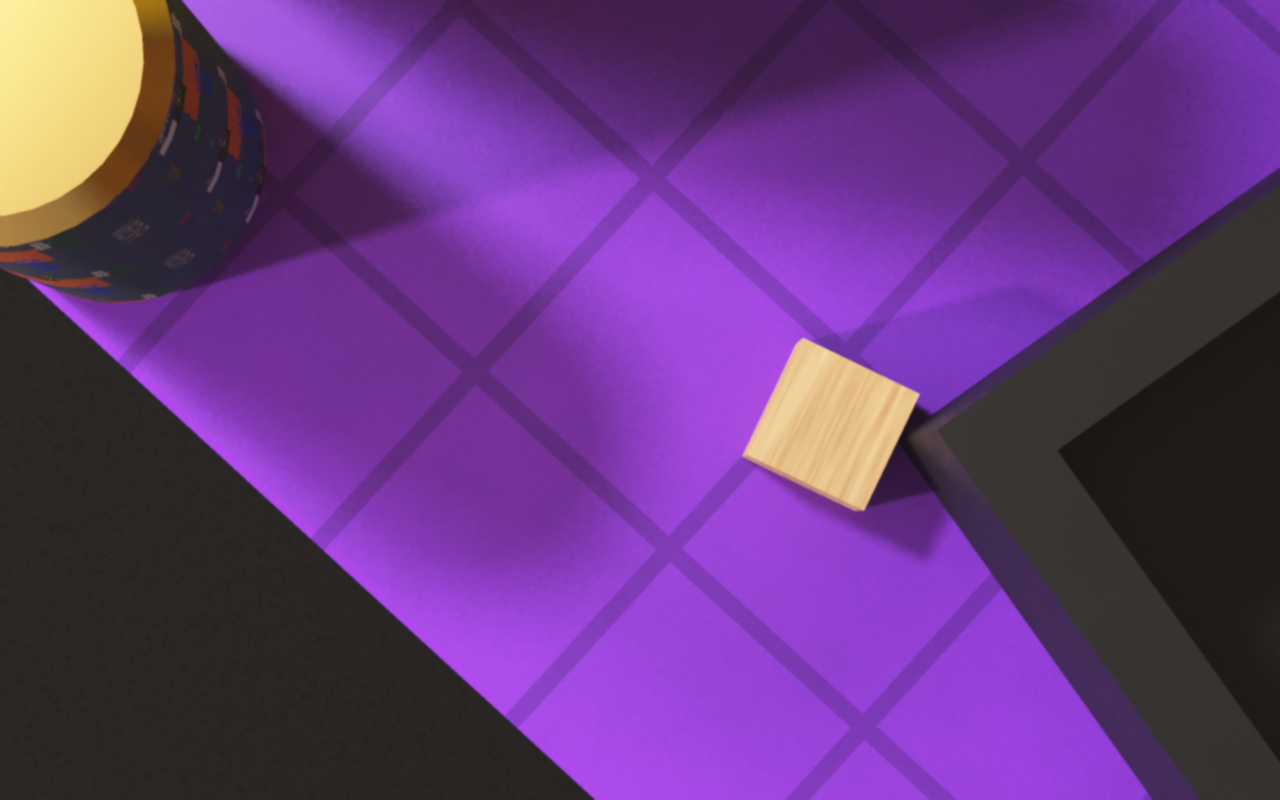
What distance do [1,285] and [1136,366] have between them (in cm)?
91.2

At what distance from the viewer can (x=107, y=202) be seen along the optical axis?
0.477 meters

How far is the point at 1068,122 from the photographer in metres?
0.609

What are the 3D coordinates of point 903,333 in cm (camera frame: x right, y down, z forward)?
(4.8, -1.2, 60.8)

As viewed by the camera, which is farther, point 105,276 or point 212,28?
point 212,28

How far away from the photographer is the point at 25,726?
137.2 centimetres

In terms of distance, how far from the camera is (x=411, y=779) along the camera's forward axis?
137.3cm

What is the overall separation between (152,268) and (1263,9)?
20.7 cm

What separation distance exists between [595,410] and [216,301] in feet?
0.233

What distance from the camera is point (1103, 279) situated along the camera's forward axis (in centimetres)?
60.8

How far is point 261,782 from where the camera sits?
1372 mm

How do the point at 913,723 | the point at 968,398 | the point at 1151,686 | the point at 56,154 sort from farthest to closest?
the point at 913,723 → the point at 968,398 → the point at 1151,686 → the point at 56,154

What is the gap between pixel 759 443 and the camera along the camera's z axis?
584mm

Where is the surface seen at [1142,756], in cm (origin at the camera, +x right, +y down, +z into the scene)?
(8.5, 6.0, 57.1)

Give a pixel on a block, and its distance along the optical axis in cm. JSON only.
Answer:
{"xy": [830, 425], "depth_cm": 58.5}

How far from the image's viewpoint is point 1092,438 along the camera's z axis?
1.983 ft

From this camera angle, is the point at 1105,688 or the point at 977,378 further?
the point at 977,378

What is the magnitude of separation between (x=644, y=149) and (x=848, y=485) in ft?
0.242
